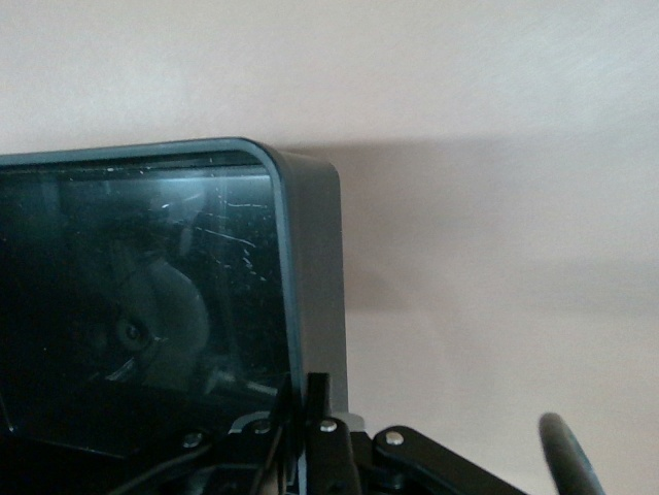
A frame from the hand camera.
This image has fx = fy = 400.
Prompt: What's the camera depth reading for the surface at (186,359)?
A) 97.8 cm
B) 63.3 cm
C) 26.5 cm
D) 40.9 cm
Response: C) 26.5 cm

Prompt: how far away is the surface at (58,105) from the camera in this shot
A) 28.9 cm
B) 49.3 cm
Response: A) 28.9 cm

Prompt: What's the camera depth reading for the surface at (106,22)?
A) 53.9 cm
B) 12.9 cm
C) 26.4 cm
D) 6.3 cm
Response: C) 26.4 cm

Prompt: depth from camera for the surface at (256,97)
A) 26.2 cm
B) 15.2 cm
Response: A) 26.2 cm

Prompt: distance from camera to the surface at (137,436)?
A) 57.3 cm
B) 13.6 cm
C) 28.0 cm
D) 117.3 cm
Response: C) 28.0 cm

